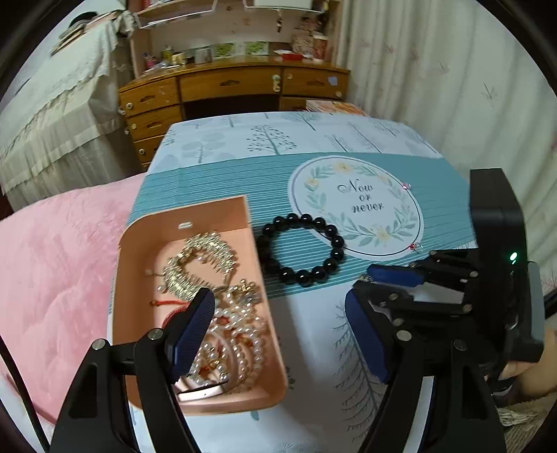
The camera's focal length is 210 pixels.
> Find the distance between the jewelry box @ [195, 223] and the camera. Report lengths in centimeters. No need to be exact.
Around 21cm.
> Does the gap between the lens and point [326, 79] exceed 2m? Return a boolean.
False
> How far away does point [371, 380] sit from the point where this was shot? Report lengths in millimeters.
143mm, roughly.
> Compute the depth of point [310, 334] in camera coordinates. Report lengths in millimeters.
171mm from the camera.
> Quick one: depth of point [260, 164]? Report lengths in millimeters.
314mm or so.
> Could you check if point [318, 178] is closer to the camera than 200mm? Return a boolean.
False
